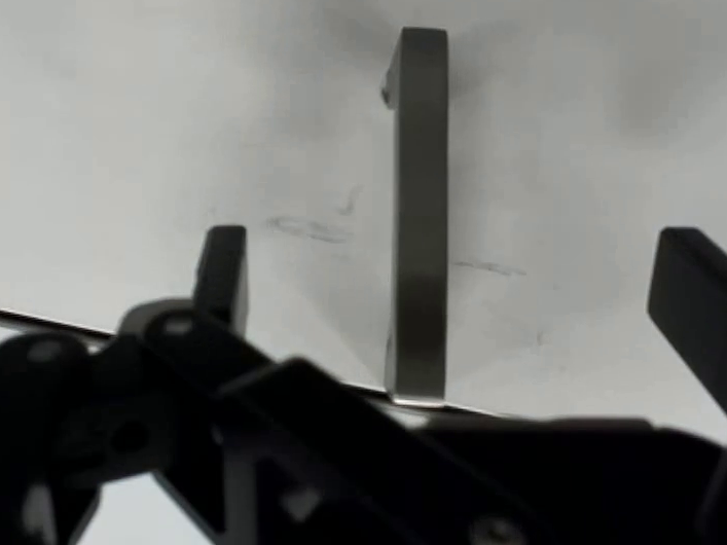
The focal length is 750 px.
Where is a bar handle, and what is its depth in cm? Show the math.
Location: (422, 216)
Opposite edges: (415, 28), (415, 401)
Size in the image = 401 - 28 = 373 px
Real size ~ 8.9 cm
Depth = focal length * real size / size in the image = 750 * 8.9 / 373 = 17.9 cm
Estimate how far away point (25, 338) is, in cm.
10.7
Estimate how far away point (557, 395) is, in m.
0.198
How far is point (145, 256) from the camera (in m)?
0.205
